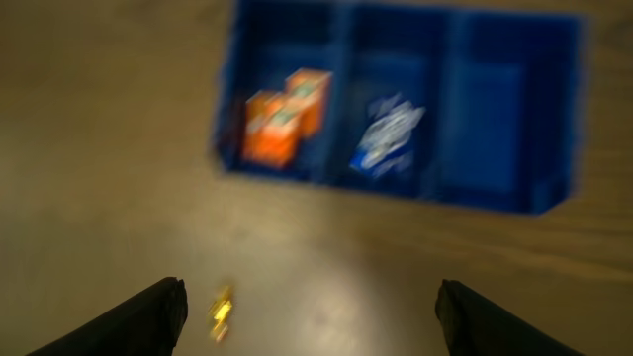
Input: Is the target, the blue three-compartment tray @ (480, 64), left or right of where the fingers are?
Output: right
Input: Along the gripper's pointing direction, how far is the fingertip plane from the blue three-compartment tray?
Output: 26.8 centimeters
